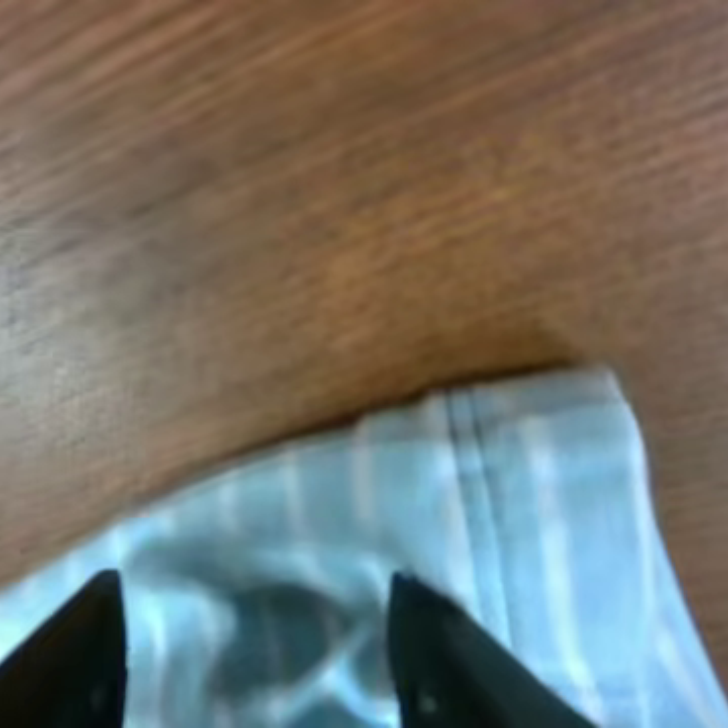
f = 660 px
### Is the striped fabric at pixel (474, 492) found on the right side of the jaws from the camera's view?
Yep.

